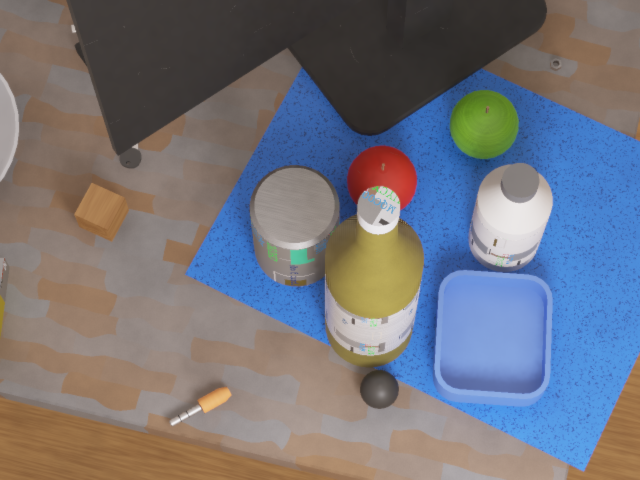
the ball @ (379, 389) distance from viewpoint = 145 centimetres
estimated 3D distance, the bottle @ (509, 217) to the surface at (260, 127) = 27 centimetres
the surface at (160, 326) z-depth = 151 centimetres
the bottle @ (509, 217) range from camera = 141 centimetres
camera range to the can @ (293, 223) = 142 centimetres
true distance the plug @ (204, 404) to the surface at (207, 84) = 27 centimetres
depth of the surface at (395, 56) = 158 centimetres
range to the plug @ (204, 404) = 147 centimetres
